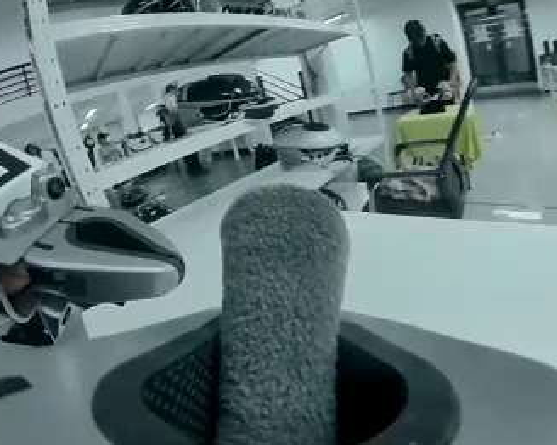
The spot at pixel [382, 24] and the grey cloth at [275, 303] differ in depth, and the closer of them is the grey cloth at [275, 303].
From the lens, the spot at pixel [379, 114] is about 6 feet away.
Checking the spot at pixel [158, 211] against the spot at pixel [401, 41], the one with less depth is the spot at pixel [158, 211].
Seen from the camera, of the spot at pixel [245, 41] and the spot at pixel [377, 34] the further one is the spot at pixel [377, 34].
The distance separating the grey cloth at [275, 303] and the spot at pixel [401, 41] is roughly 19 feet.
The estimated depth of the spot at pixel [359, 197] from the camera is 6 feet.
